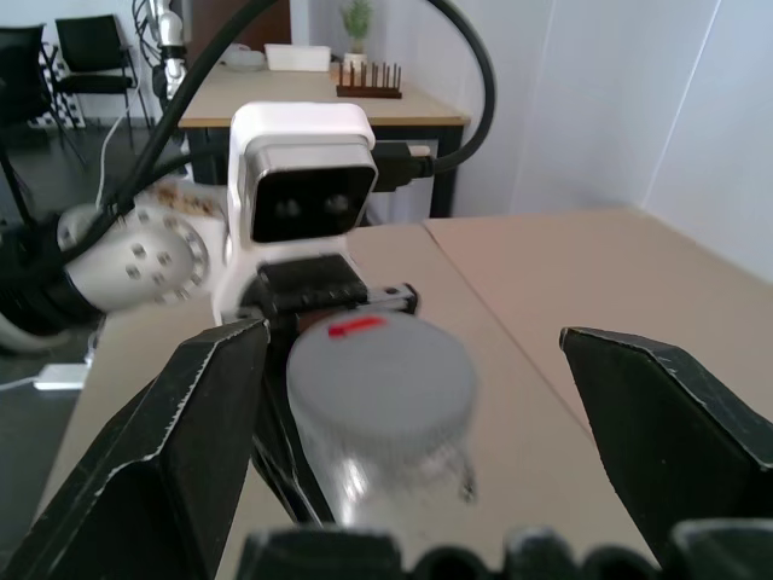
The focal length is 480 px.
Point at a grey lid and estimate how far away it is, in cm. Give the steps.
Position in the image: (388, 387)
Edge pixels: (288, 374), (475, 392)
Size in pixels = √((475 − 288)² + (392 − 374)²) = 188 px
True size ≈ 4.3 cm
Distance from the camera = focal length × true size ÷ size in pixels = 480 × 4.3 ÷ 188 = 11.0 cm
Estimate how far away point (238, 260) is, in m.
0.178
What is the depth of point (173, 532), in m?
0.061
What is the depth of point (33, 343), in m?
0.264
